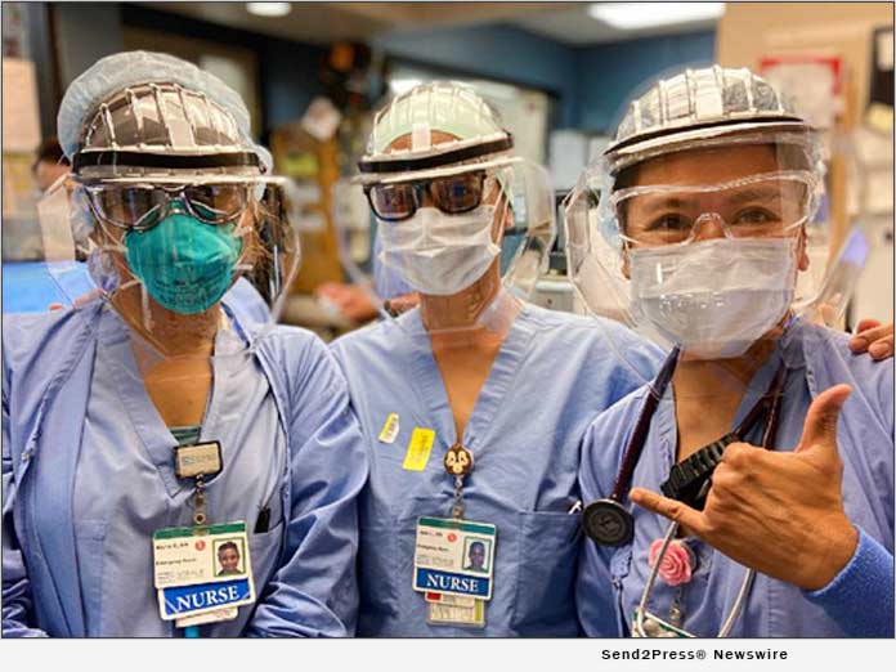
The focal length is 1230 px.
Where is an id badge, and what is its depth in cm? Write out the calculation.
Pixel: (202, 569)
Edges: (155, 583), (249, 555)
Size in pixels = √((249 − 155)² + (583 − 555)²) = 98 px
Real size ≈ 8.4 cm
Distance = focal length × real size / size in pixels = 1230 × 8.4 / 98 = 105.4 cm
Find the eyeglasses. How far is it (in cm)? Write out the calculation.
Pixel: (717, 207)
Edges: (619, 218), (810, 200)
Size in pixels = √((810 − 619)² + (218 − 200)²) = 192 px
Real size ≈ 15.7 cm
Distance = focal length × real size / size in pixels = 1230 × 15.7 / 192 = 100.6 cm
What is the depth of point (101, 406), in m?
1.072
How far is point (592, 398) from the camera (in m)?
1.176
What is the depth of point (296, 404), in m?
1.132
